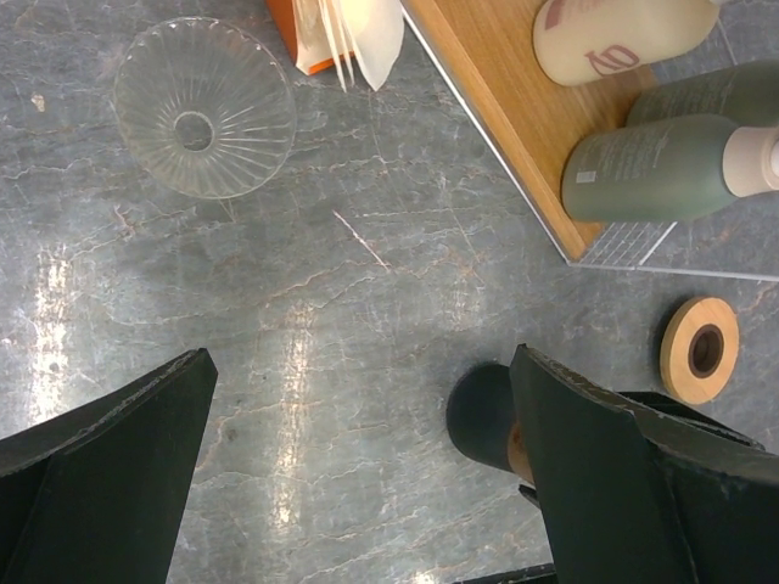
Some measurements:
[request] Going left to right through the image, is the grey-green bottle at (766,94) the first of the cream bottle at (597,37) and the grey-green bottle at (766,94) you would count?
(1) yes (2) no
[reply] 2
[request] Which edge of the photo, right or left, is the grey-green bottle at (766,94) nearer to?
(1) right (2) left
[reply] 1
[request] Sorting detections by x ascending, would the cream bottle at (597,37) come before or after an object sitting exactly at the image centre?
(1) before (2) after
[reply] 2
